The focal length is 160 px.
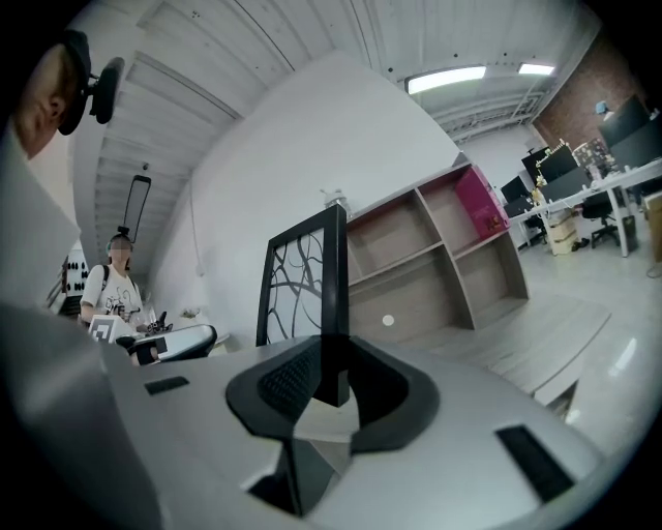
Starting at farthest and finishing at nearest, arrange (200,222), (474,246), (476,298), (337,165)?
(200,222), (337,165), (476,298), (474,246)

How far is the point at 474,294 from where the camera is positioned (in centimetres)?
49.2

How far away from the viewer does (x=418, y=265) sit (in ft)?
1.927

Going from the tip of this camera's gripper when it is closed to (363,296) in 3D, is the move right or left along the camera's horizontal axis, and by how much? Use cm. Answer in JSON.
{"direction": "right", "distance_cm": 13.5}

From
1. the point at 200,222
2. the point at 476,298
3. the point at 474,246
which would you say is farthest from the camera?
the point at 200,222

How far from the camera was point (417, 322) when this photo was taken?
0.586 m

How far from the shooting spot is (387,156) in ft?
2.054

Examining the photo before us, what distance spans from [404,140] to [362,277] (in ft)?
2.223

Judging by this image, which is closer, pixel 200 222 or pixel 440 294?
pixel 440 294

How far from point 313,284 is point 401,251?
57.3 centimetres

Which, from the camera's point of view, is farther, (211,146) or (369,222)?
(211,146)

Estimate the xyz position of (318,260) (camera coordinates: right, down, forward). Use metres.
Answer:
(-0.013, -0.002, 0.125)

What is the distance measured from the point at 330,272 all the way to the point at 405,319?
61.8cm

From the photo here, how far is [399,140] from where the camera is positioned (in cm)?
60.1

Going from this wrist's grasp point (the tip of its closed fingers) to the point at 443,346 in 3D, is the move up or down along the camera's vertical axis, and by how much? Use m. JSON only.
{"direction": "down", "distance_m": 0.240}

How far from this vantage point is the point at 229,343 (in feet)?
3.413

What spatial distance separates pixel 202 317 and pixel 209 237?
771mm

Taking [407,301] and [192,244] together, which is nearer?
[407,301]

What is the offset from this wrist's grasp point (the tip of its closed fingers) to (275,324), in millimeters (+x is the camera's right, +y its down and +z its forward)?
(-48, 5, 29)

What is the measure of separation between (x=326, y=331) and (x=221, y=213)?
4.378ft

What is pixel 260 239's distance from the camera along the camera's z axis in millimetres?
882

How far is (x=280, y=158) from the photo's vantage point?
0.829 meters

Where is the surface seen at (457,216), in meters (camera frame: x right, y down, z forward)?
(0.494, -0.182, 0.518)

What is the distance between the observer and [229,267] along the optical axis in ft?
3.273

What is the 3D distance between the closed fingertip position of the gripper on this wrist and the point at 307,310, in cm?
2.6

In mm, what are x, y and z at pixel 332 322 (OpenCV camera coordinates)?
(-1, 44, 110)

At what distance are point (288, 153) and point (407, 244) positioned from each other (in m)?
0.846
